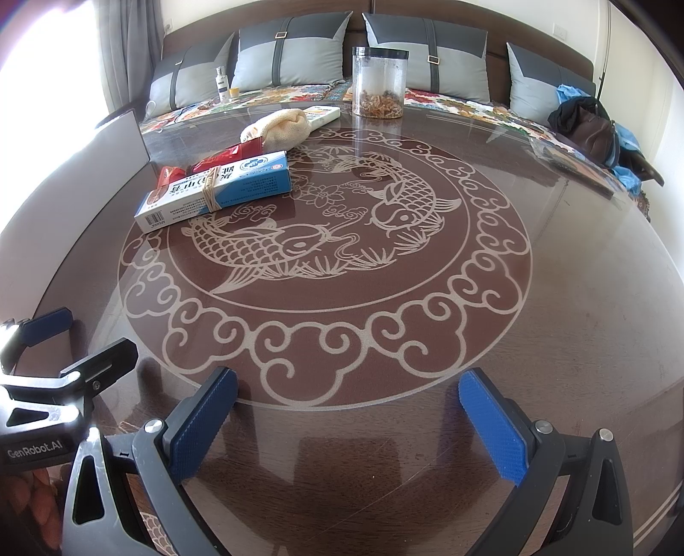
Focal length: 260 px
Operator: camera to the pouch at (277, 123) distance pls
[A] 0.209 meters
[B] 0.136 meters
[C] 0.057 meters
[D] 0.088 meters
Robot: A
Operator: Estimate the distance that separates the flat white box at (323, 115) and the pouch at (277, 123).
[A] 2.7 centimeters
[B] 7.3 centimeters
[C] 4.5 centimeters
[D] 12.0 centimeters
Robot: D
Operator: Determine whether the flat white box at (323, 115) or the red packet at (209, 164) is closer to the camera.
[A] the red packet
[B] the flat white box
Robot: A
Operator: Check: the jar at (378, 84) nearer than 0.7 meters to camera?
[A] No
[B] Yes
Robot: B
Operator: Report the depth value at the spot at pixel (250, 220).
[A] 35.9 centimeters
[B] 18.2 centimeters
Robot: B
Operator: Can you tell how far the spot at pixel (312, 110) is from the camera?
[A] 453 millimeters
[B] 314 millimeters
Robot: B
